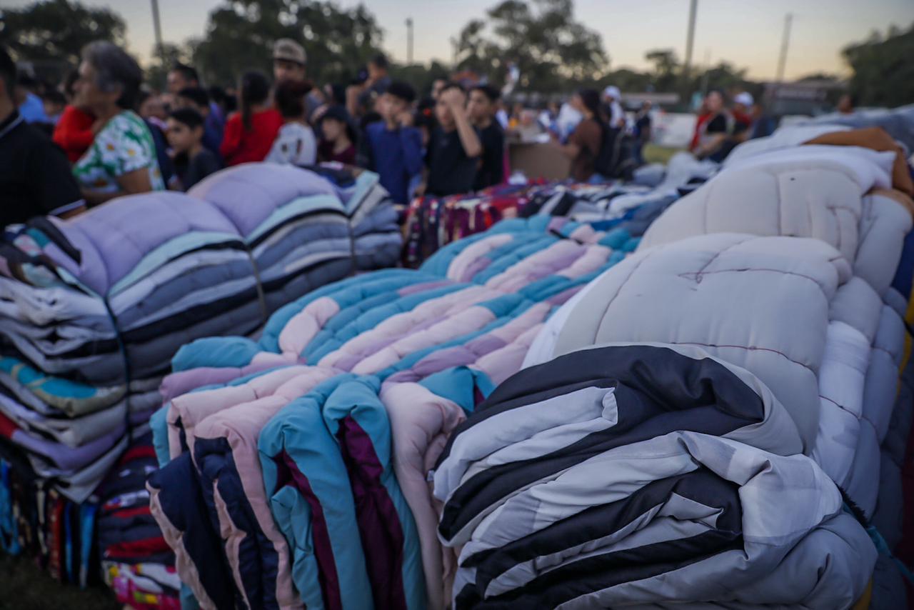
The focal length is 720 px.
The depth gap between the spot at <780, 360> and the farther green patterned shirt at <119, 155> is 1.2 m.
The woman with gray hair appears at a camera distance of 2.9 m.
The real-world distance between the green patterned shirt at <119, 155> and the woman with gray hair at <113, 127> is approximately 0.1 m.
